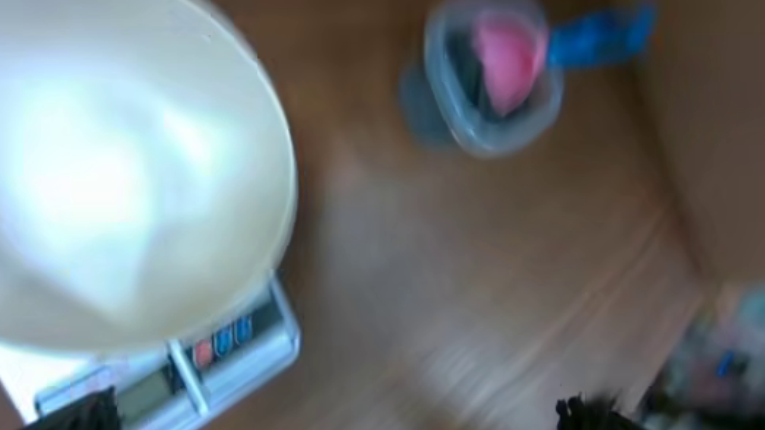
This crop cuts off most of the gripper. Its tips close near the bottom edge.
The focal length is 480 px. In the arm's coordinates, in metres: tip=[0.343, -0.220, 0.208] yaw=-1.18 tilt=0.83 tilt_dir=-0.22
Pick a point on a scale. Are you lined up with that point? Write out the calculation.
Scale: at (180, 382)
Going straight down, the gripper lands at: (154, 371)
Error right in the picture ≈ 0.015 m
Error up in the picture ≈ -0.006 m
Picture right, in the arm's axes = (cos(yaw), sin(yaw)) = (cos(-1.18), sin(-1.18)) = (0.381, -0.925)
Picture up, in the arm's axes = (-sin(yaw), cos(yaw)) = (0.925, 0.381)
Move = error right · picture right + error up · picture up = 0.015 · (0.381, -0.925) + (-0.006) · (0.925, 0.381) = (0.000, -0.016) m
Goal = tip + move = (0.343, -0.220) + (0.000, -0.016) = (0.343, -0.236) m
Length of the move = √(0.000² + (-0.016)²) = 0.016 m
Lined up (within 0.02 m)? 0.016 < 0.02, so yes
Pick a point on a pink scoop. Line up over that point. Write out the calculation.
Pink scoop: at (508, 38)
Going straight down, the gripper lands at: (154, 371)
Error right in the picture ≈ 0.256 m
Error up in the picture ≈ 0.281 m
Picture right, in the arm's axes = (cos(yaw), sin(yaw)) = (cos(-1.18), sin(-1.18)) = (0.381, -0.925)
Picture up, in the arm's axes = (-sin(yaw), cos(yaw)) = (0.925, 0.381)
Move = error right · picture right + error up · picture up = 0.256 · (0.381, -0.925) + 0.281 · (0.925, 0.381) = (0.357, -0.130) m
Goal = tip + move = (0.343, -0.220) + (0.357, -0.130) = (0.700, -0.350) m
Length of the move = √(0.357² + (-0.130)²) = 0.380 m
Lined up to begin with (within 0.02 m)? 0.380 ≥ 0.02, so no
